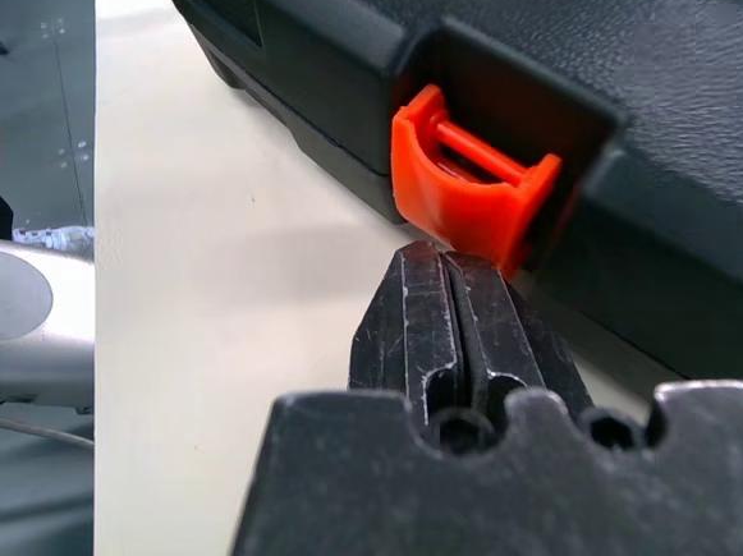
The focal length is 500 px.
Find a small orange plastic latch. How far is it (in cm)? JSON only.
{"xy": [464, 192], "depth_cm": 8.1}
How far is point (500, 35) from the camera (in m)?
0.084
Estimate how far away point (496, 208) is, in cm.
8.1
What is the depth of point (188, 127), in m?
0.160
